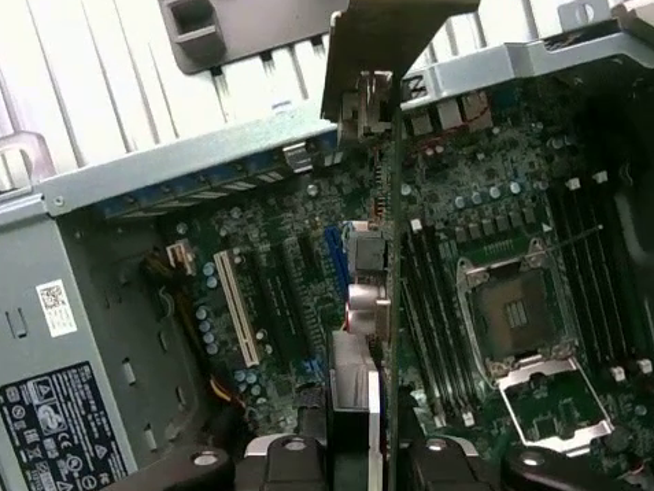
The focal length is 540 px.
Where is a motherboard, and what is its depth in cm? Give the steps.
Pixel: (521, 336)
Edge pixels: (206, 358), (627, 268)
Size in the image = sqrt((627 - 206)**2 + (358 - 268)**2) = 431 px
Real size ~ 32.3 cm
Depth = focal length * real size / size in the image = 540 * 32.3 / 431 = 40.5 cm
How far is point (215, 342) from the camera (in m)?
0.404
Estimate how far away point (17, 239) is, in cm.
25.4
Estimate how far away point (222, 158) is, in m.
0.248
